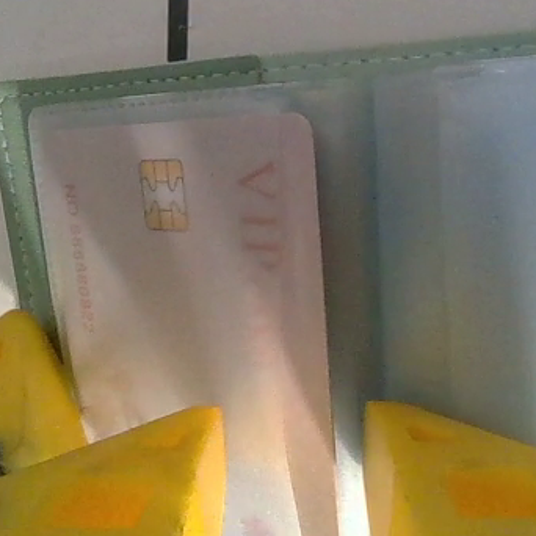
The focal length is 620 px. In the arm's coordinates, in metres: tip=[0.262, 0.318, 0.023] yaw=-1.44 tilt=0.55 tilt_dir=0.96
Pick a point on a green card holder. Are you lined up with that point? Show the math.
Green card holder: pixel (13, 201)
Spot straight below the gripper: (302, 426)
Offset right in the image ≈ -0.064 m
Offset up in the image ≈ 0.034 m
Image right, in the arm's axes = (cos(yaw), sin(yaw)) = (cos(-1.44), sin(-1.44)) = (0.130, -0.991)
Image up, in the arm's axes = (-sin(yaw), cos(yaw)) = (0.991, 0.130)
Move = offset right × image right + offset up × image up = -0.064 × (0.130, -0.991) + 0.034 × (0.991, 0.130) = (0.025, 0.068) m
Target = tip + move = (0.262, 0.318) + (0.025, 0.068) = (0.287, 0.386) m
Length of the move = √(0.025² + 0.068²) = 0.072 m
Lined up (within 0.02 m)? 0.072 ≥ 0.02, so no
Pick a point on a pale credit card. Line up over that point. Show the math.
Pale credit card: pixel (193, 281)
Spot straight below the gripper: (302, 426)
Offset right in the image ≈ -0.017 m
Offset up in the image ≈ 0.022 m
Image right, in the arm's axes = (cos(yaw), sin(yaw)) = (cos(-1.44), sin(-1.44)) = (0.130, -0.991)
Image up, in the arm's axes = (-sin(yaw), cos(yaw)) = (0.991, 0.130)
Move = offset right × image right + offset up × image up = -0.017 × (0.130, -0.991) + 0.022 × (0.991, 0.130) = (0.020, 0.020) m
Target = tip + move = (0.262, 0.318) + (0.020, 0.020) = (0.282, 0.338) m
Length of the move = √(0.020² + 0.020²) = 0.028 m
Lined up to begin with (within 0.02 m)? 0.028 ≥ 0.02, so no
